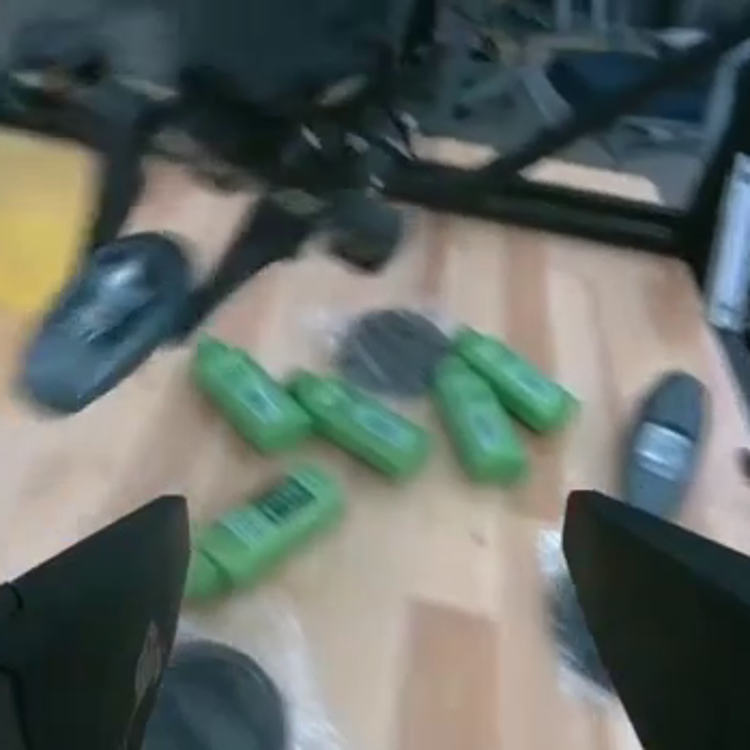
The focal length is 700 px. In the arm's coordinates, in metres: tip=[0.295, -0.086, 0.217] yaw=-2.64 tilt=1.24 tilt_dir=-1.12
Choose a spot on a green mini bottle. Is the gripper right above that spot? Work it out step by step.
Green mini bottle: pixel (357, 422)
Spot straight below the gripper: below the picture
Error right in the picture ~ 0.036 m
Error up in the picture ~ 0.244 m
Picture right, in the arm's axes = (cos(yaw), sin(yaw)) = (cos(-2.64), sin(-2.64)) = (-0.877, -0.481)
Picture up, in the arm's axes = (-sin(yaw), cos(yaw)) = (0.481, -0.877)
Move = error right * picture right + error up * picture up = 0.036 * (-0.877, -0.481) + 0.244 * (0.481, -0.877) = (0.086, -0.231) m
New position = tip + move = (0.295, -0.086) + (0.086, -0.231) = (0.381, -0.317) m
Length of the move = sqrt(0.086**2 + (-0.231)**2) = 0.246 m
Lined up (within 0.02 m)? 0.246 >= 0.02, so no
